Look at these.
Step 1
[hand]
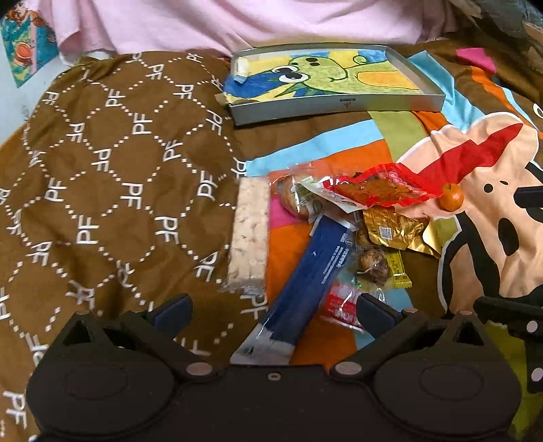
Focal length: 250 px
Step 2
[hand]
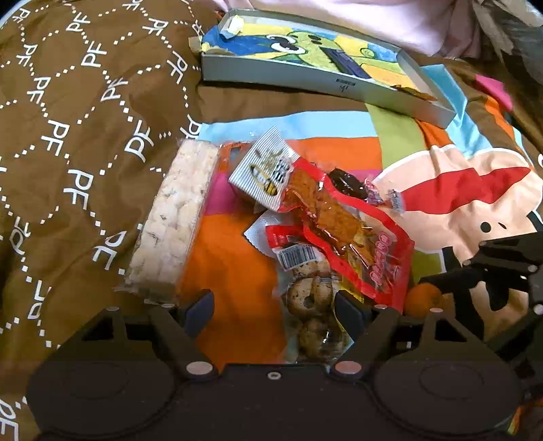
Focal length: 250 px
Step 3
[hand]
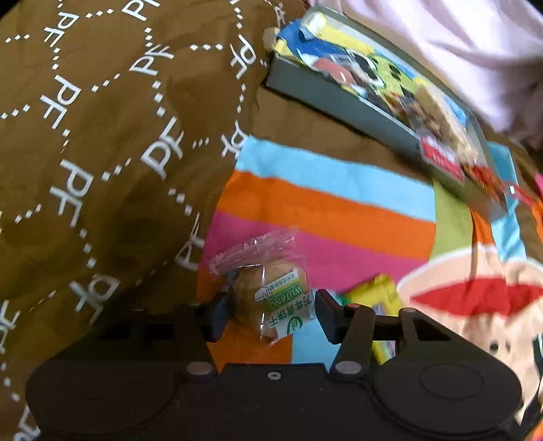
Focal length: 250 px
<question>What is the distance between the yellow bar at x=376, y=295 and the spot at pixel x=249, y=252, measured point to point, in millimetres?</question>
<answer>111</answer>
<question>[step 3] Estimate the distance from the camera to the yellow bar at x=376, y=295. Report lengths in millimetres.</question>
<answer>188</answer>
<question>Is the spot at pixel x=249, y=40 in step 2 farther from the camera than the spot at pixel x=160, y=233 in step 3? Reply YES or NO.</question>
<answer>YES</answer>
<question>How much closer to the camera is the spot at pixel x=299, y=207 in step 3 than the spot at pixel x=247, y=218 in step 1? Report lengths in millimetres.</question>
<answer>67</answer>
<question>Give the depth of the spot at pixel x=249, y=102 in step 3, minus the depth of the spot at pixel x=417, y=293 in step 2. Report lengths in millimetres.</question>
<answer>26</answer>
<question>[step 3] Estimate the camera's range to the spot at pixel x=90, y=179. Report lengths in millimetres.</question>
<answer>120</answer>
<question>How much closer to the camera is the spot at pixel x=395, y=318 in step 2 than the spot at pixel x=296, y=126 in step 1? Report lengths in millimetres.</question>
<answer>270</answer>
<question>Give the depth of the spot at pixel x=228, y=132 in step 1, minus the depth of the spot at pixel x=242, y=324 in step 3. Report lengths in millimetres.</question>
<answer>188</answer>
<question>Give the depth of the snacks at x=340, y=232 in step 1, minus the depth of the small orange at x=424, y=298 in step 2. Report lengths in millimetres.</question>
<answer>91</answer>
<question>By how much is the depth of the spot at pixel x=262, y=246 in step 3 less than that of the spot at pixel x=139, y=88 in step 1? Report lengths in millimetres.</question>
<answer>137</answer>
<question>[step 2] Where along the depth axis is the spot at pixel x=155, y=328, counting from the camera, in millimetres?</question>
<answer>76</answer>
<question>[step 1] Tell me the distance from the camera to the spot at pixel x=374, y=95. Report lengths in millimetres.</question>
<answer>308</answer>
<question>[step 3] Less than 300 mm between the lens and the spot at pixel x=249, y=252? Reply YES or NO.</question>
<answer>YES</answer>
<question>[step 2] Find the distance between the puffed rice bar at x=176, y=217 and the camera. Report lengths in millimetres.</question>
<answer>160</answer>
